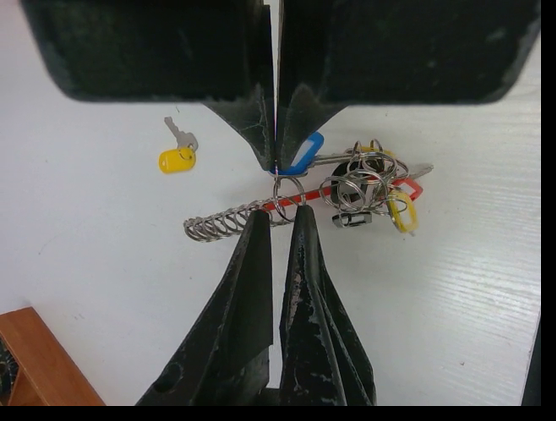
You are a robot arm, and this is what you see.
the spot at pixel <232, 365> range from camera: 4.3 inches.
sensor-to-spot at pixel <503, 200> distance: 7.8 inches.
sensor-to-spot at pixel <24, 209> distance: 18.8 inches.
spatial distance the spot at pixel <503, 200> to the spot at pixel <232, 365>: 7.4 inches.
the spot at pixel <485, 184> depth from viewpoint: 8.0 inches.
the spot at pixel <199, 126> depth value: 12.3 inches.
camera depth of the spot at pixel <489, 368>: 8.1 inches.
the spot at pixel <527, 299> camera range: 7.7 inches.
